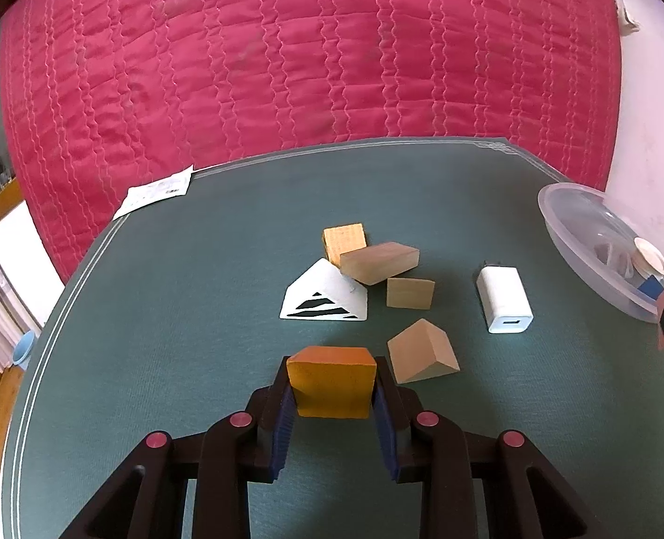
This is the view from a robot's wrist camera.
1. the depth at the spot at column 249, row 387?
0.16 m
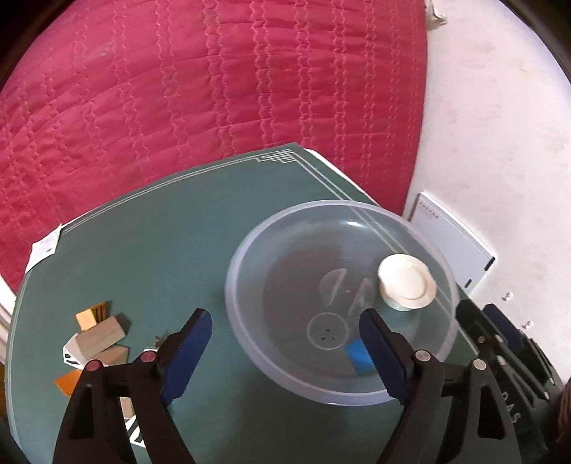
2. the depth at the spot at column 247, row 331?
0.16 m
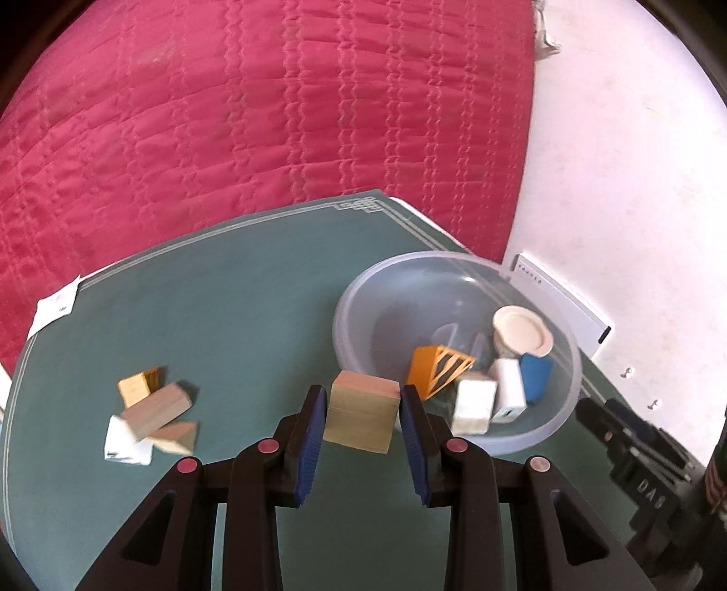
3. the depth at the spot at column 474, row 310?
0.29 m
